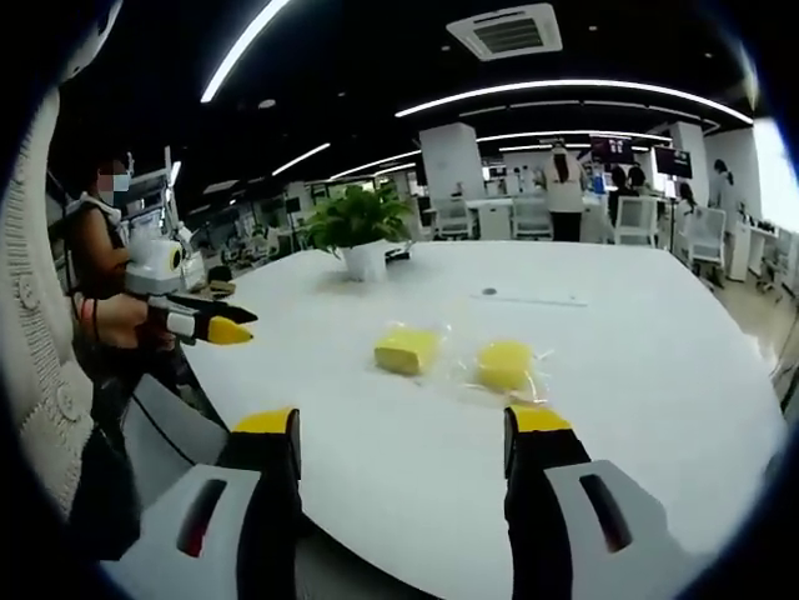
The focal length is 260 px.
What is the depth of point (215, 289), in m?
1.053
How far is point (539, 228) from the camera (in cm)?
274.2
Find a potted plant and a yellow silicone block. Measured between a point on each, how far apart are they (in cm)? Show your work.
Potted plant: pixel (353, 224), depth: about 80.0 cm
Yellow silicone block: pixel (406, 350), depth: about 40.4 cm
Difference in the image plane: about 34.6 cm
Depth difference = 80.0 - 40.4 = 39.6 cm
Distance = sqrt(difference in the image plane^2 + depth difference^2) = sqrt(34.6^2 + 39.6^2) = 52.6 cm
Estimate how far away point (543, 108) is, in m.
3.896
